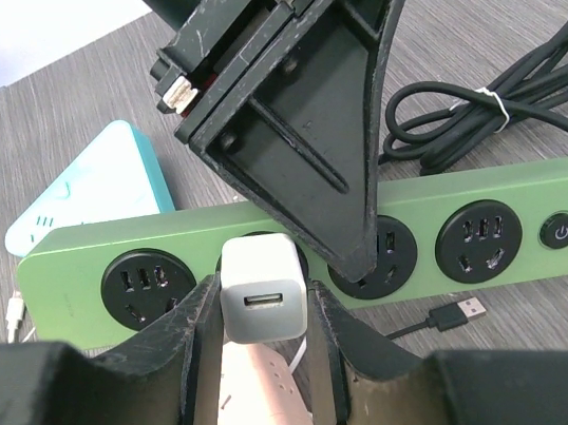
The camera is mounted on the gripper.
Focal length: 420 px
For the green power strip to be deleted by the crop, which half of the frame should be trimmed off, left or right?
left
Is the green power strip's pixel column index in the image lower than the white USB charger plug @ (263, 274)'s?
yes
